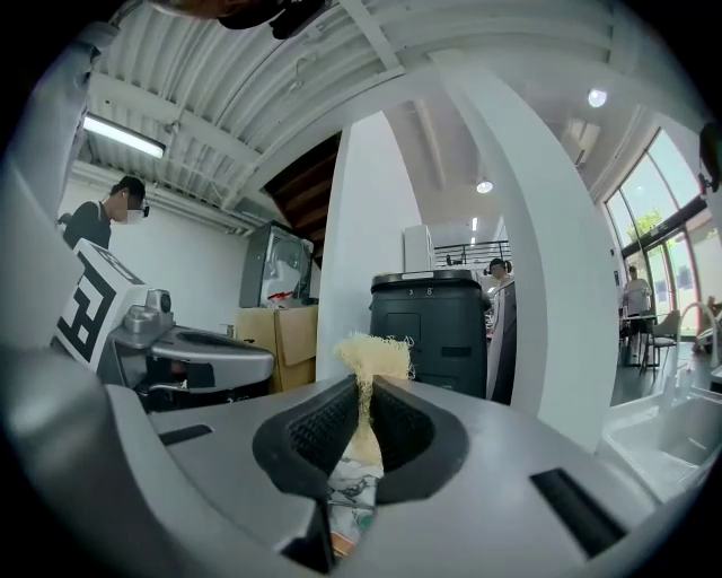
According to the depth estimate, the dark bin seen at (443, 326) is 0.72 meters from the camera.
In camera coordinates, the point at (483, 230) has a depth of 3.58 meters.
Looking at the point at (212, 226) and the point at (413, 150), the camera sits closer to the point at (413, 150).
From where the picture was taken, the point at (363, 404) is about 0.10 meters away.
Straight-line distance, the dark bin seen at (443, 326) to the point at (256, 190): 3.03 meters.
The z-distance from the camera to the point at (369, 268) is 1.24 meters.
